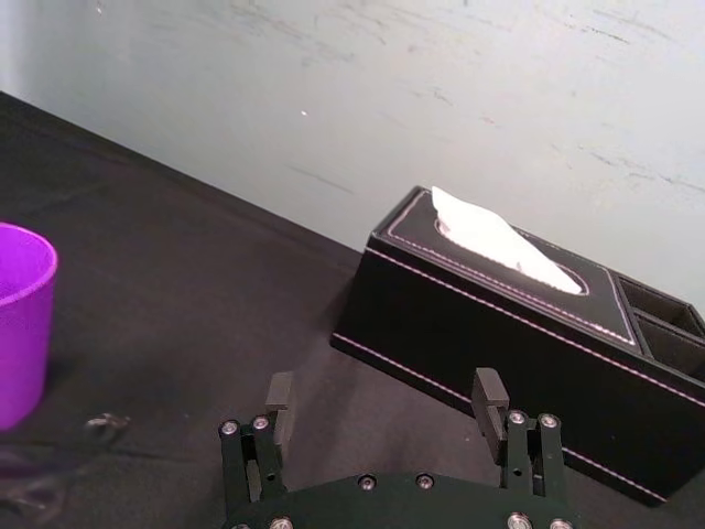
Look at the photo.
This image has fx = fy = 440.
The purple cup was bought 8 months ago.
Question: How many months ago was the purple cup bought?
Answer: The purple cup was bought 8 months ago.

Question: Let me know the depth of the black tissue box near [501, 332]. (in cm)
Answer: I'd estimate 26.2 cm.

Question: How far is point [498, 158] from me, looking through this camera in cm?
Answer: The camera is 59.9 cm from point [498, 158].

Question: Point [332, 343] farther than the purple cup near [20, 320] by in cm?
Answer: About 14.5 cm.

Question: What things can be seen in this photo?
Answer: A black tissue box with a white tissue, a purple cup, a clear shiny item, and a gripper

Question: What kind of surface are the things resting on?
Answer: They are on a dark, cloth-like surface next to a scuffed pale wall.

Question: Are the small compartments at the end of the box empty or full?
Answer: They look empty

